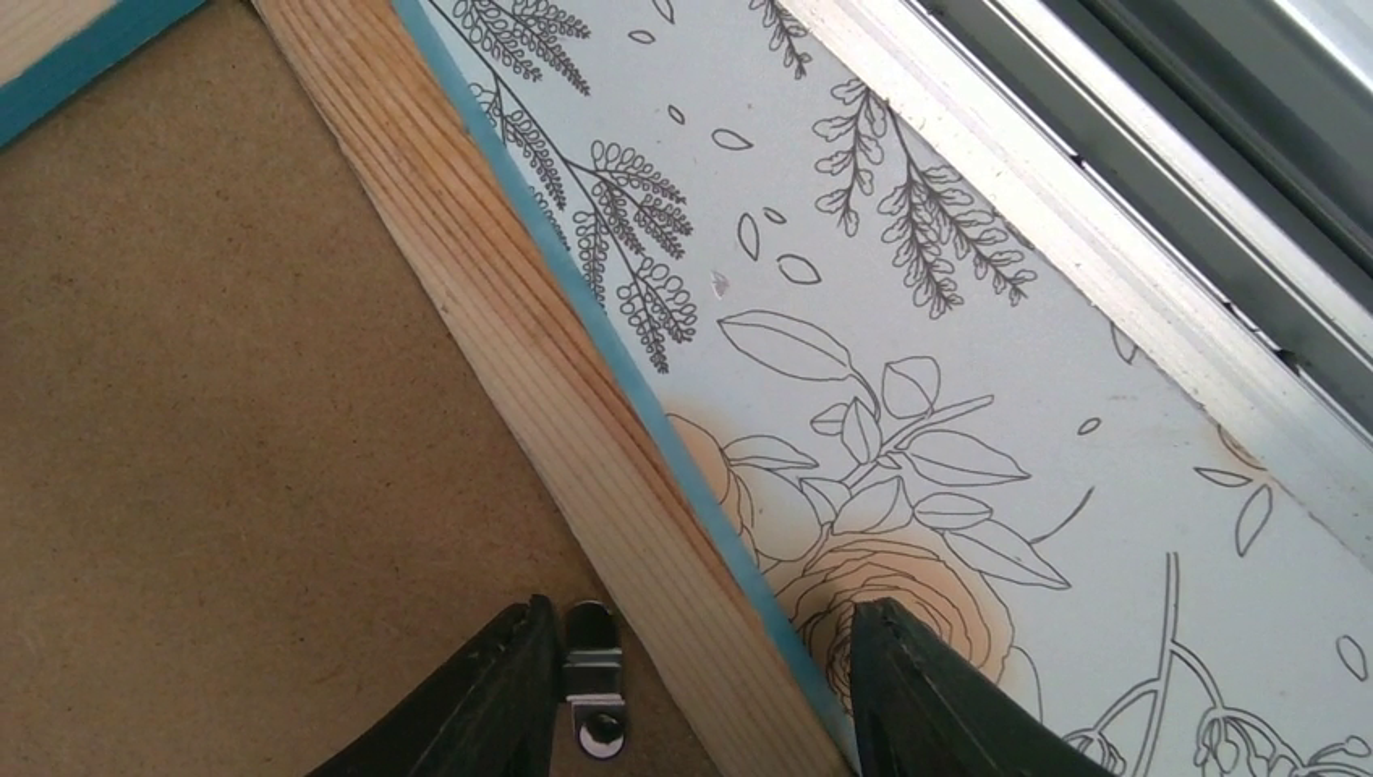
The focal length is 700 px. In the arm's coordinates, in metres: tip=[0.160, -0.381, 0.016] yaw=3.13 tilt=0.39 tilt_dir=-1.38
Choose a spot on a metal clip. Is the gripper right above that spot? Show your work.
Metal clip: pixel (593, 664)
Spot straight below the gripper: (708, 612)
Error right in the picture ≈ -0.017 m
Error up in the picture ≈ -0.007 m
Picture right, in the arm's axes = (cos(yaw), sin(yaw)) = (cos(3.13), sin(3.13)) = (-1.000, 0.012)
Picture up, in the arm's axes = (-sin(yaw), cos(yaw)) = (-0.012, -1.000)
Move = error right · picture right + error up · picture up = -0.017 · (-1.000, 0.012) + (-0.007) · (-0.012, -1.000) = (0.017, 0.007) m
New position = tip + move = (0.160, -0.381) + (0.017, 0.007) = (0.177, -0.374) m
Length of the move = √(0.017² + 0.007²) = 0.018 m
Lined up (within 0.02 m)? 0.018 < 0.02, so yes
